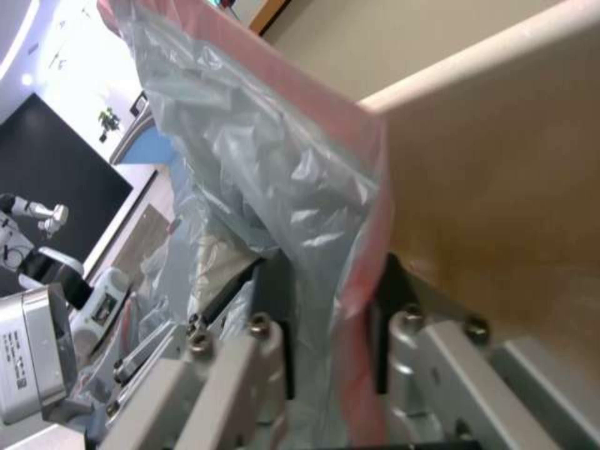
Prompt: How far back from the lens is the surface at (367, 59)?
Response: 1.2 feet.

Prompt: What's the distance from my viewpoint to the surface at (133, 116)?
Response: 18.8 feet.

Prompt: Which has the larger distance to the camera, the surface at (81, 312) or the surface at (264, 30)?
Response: The surface at (81, 312).

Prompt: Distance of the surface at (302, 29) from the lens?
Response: 1.2 feet.

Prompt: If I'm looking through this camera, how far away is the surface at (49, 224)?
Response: 8.4 feet.

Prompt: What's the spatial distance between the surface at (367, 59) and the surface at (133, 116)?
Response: 21.1 feet.

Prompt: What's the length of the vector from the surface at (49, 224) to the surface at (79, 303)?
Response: 2.4 feet.

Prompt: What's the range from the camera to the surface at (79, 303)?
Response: 7.4 feet.

